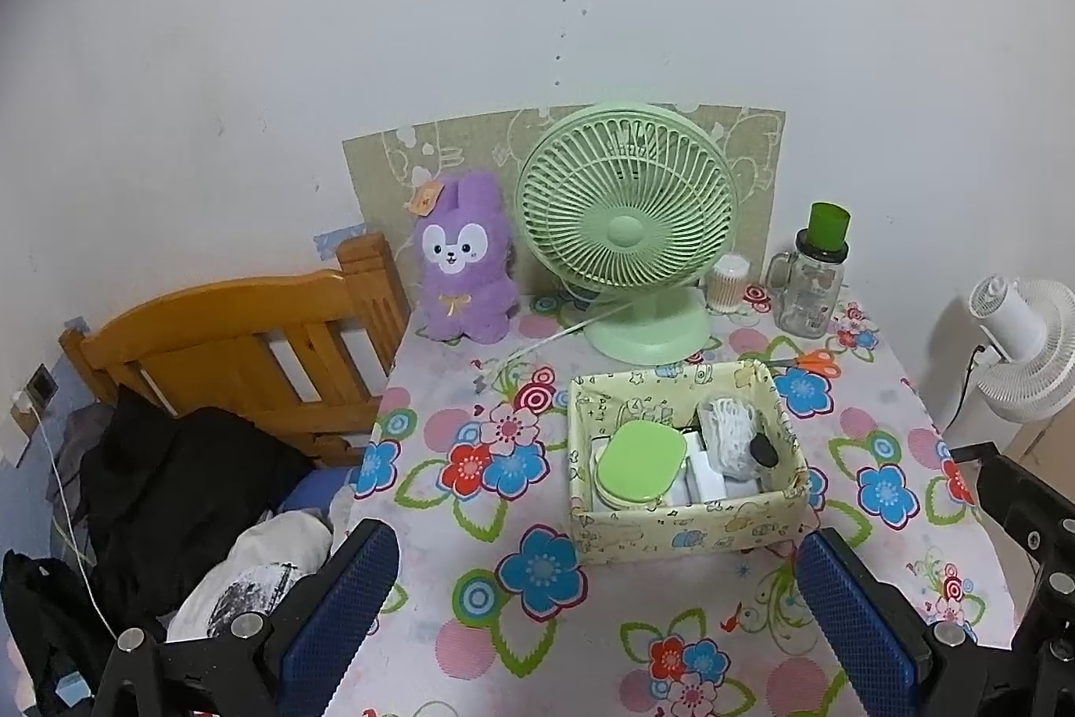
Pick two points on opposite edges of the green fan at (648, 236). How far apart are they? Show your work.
Real size: about 21.2 cm
Edge pixels: (516, 204), (721, 254)
Size in pixels = sqrt((721 - 516)^2 + (254 - 204)^2) = 211 px
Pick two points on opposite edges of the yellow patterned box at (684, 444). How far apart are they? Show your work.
Real size: about 17.7 cm
Edge pixels: (676, 364), (695, 553)
Size in pixels = sqrt((695 - 676)^2 + (553 - 364)^2) = 190 px
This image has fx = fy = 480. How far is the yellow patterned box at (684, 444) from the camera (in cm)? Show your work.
Depth = focal length * real size / size in pixels = 480 * 17.7 / 190 = 44.7 cm
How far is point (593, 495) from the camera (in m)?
0.459
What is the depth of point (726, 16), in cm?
44.0
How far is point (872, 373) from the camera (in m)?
0.575
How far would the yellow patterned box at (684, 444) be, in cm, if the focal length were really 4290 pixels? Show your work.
Depth = focal length * real size / size in pixels = 4290 * 17.7 / 190 = 399.6 cm
